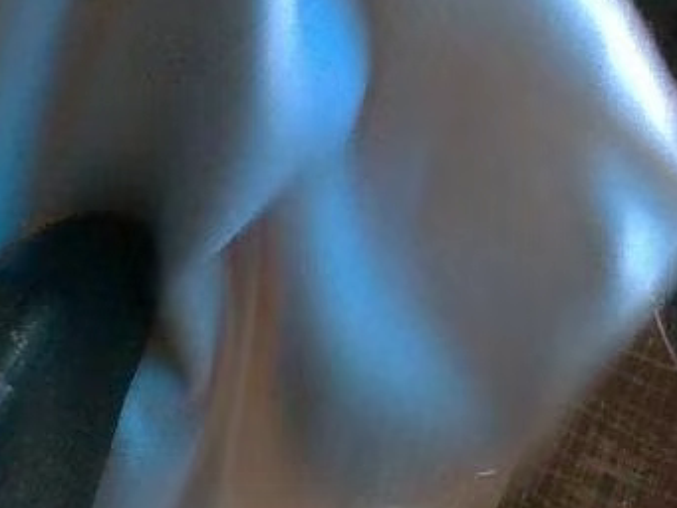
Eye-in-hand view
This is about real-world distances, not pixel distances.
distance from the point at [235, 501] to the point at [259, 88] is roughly 5.2 centimetres
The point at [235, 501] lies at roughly 10.2 centimetres from the camera.
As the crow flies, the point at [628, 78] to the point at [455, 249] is 2.5 centimetres.
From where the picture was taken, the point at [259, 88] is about 7.8 centimetres away.
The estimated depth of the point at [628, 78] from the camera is 7.6 centimetres.
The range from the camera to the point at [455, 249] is 8.8 centimetres.
